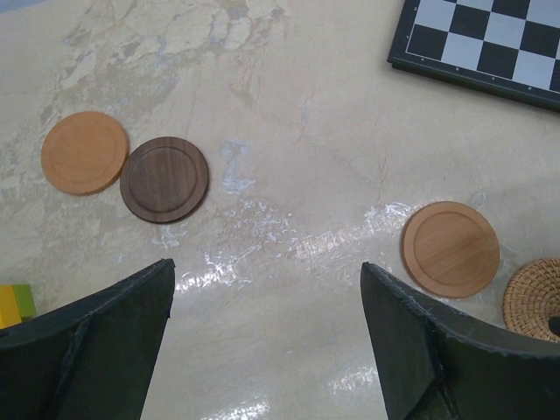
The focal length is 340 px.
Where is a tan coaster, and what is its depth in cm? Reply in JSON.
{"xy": [450, 242], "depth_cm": 31.7}
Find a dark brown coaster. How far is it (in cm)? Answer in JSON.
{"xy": [164, 178], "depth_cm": 33.7}
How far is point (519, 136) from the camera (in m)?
0.342
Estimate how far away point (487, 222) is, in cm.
31.9
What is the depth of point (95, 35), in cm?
38.1
